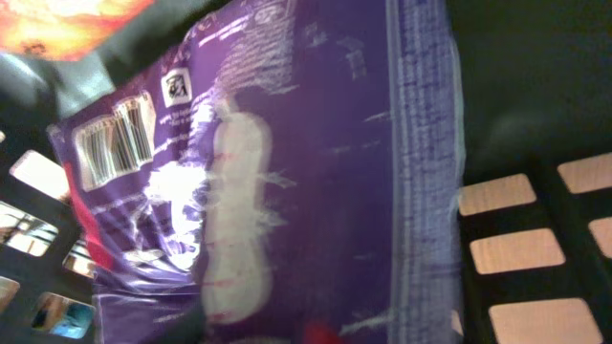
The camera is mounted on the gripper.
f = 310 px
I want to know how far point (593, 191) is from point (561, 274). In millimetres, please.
Approximately 33 mm.
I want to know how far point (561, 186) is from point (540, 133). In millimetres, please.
Approximately 24 mm.
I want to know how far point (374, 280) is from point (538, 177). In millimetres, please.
Approximately 98 mm.
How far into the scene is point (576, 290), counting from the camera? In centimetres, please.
Approximately 9.9 cm.
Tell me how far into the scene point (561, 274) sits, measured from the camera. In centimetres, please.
Approximately 10.3 cm.
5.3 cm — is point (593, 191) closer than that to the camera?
No.
